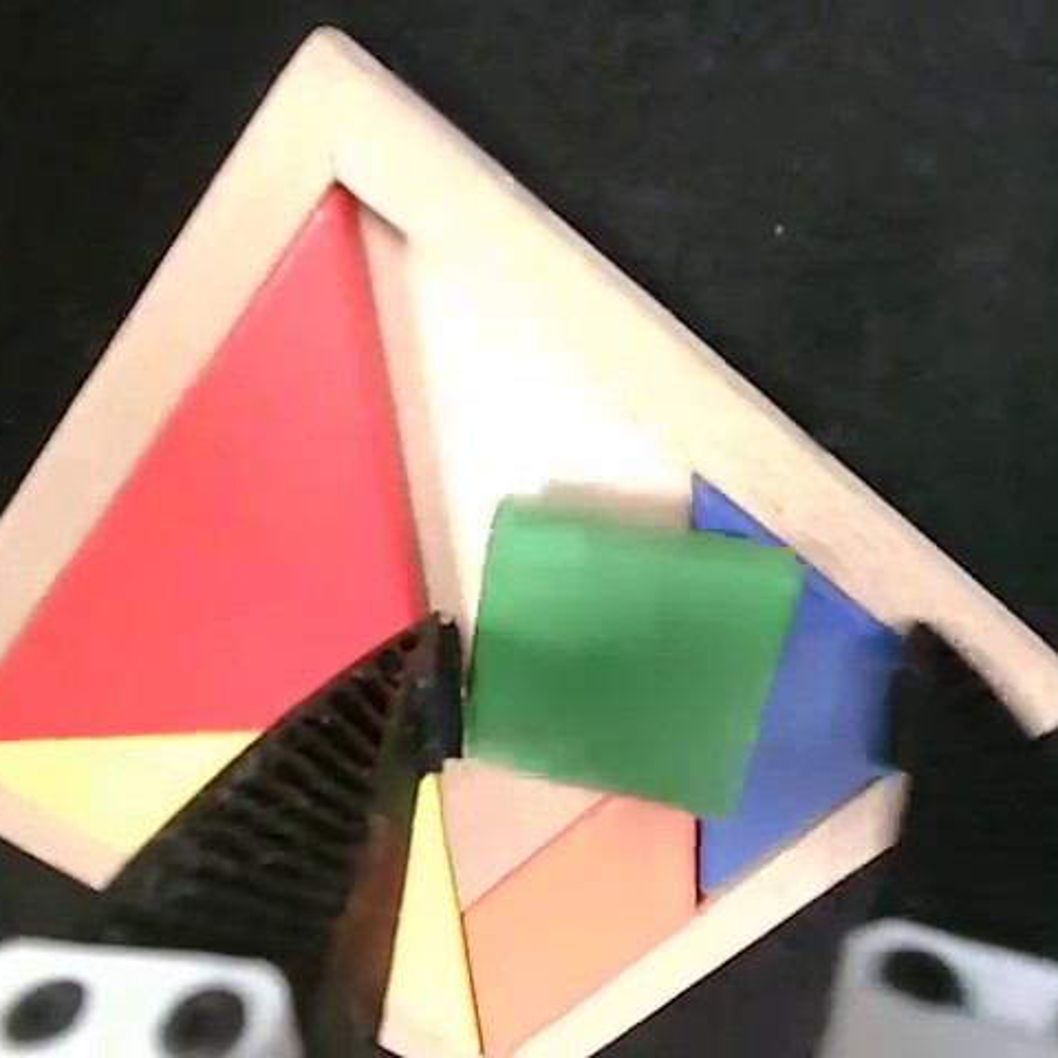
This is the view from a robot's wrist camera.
Q: Because of the red triangle, which side of the frame is the safe lane, left or right?
A: Right
Q: Looking at a see-through print of this image from the printed side, is the red triangle to the right or left of the green square block at pixel (629, 640)?
A: Left
